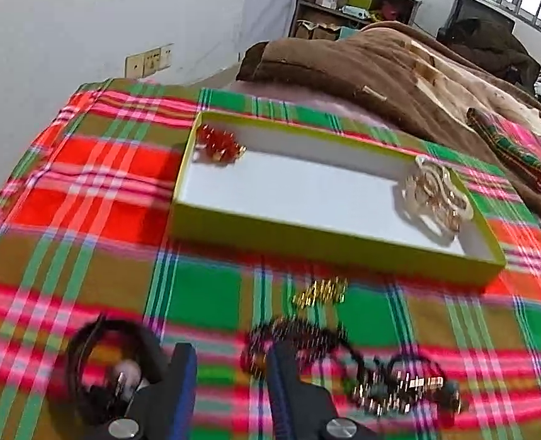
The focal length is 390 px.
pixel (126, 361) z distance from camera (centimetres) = 18
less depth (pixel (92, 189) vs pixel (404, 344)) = pixel (404, 344)
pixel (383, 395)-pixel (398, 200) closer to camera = pixel (383, 395)
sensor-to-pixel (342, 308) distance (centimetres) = 25
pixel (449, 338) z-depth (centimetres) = 25
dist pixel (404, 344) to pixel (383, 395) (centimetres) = 5
